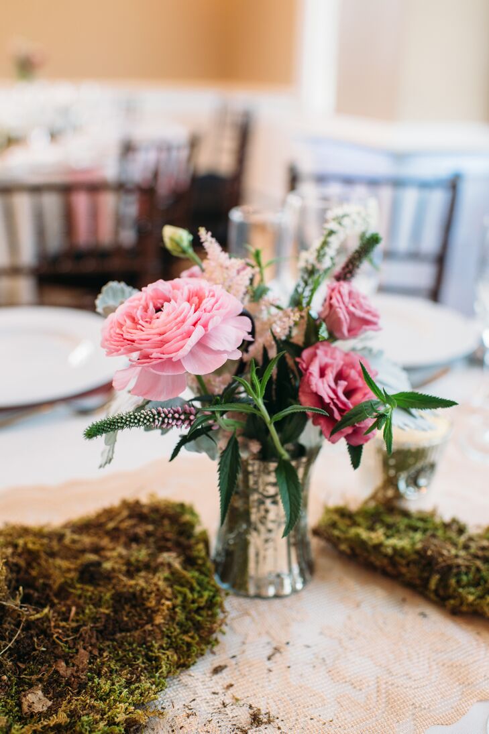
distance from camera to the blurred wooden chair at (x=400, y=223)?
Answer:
~103.1 inches
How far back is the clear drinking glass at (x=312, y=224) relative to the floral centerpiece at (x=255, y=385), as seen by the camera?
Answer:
~20.6 inches
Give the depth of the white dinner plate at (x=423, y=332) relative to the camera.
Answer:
~47.9 inches
